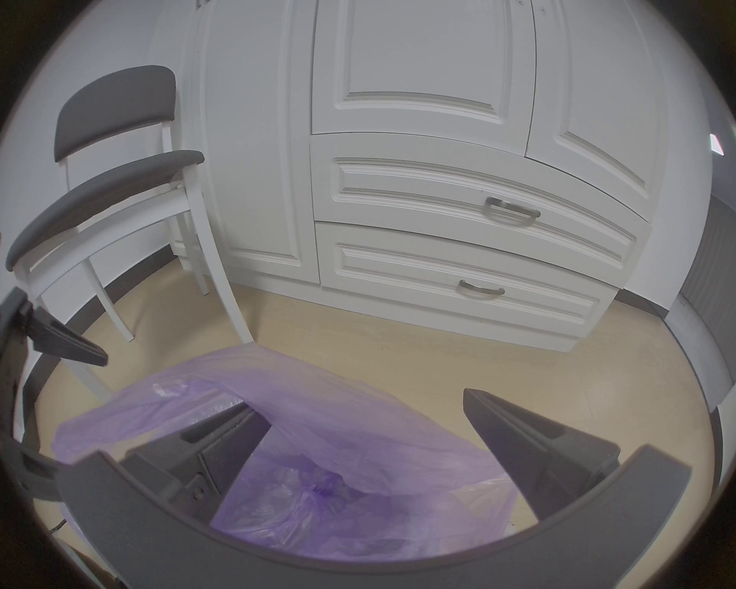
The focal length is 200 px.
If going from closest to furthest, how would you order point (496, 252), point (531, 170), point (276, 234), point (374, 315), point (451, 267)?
point (531, 170), point (496, 252), point (451, 267), point (276, 234), point (374, 315)

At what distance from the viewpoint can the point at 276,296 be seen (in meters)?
0.620

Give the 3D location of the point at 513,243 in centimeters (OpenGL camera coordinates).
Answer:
(28.9, 10.0, -33.4)

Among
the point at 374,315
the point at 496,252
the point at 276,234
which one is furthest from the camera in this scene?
the point at 374,315

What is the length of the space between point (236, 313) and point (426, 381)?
443 millimetres

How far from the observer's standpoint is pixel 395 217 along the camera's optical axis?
37.8 cm

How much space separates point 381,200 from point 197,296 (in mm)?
726

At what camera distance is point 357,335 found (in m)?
0.516

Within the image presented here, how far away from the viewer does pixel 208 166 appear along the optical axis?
0.401 m

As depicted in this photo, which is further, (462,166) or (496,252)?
(496,252)

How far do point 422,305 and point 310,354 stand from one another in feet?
0.988

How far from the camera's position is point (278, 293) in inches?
24.77

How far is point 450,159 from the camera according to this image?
0.287m

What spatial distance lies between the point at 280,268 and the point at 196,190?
1.077 feet

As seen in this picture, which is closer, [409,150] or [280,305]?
[409,150]

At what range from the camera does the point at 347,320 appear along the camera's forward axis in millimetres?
558

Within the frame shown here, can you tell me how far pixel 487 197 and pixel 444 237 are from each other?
0.113 m

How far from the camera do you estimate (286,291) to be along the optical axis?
610 millimetres

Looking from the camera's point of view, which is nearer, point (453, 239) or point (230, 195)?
point (453, 239)

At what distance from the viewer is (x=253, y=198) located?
0.432 metres

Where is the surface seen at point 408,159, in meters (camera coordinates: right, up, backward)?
(0.072, 0.238, -0.307)

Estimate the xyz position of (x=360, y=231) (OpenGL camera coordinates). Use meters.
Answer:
(-0.017, 0.136, -0.419)

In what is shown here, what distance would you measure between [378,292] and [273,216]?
1.078ft
